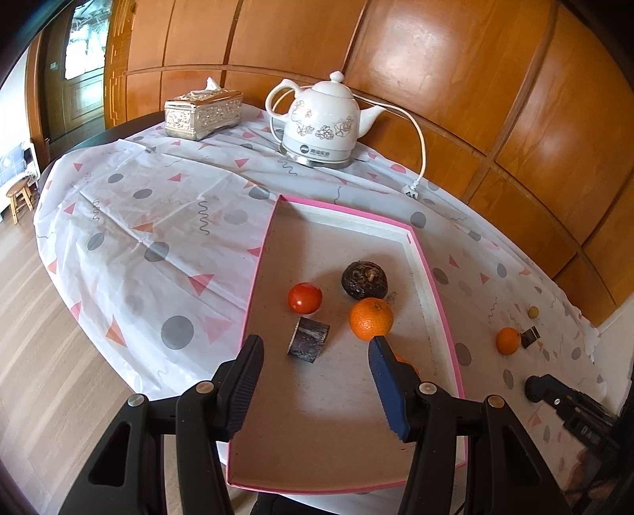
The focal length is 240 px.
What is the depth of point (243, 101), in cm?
55.8
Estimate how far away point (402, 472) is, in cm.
14.0
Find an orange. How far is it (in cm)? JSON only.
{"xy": [371, 319], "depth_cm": 19.5}
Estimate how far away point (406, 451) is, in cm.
15.4
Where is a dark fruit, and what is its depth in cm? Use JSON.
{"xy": [364, 279], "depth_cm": 23.4}
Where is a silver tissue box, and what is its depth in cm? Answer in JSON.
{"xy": [194, 115], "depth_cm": 37.9}
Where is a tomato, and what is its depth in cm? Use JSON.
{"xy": [304, 296], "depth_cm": 20.6}
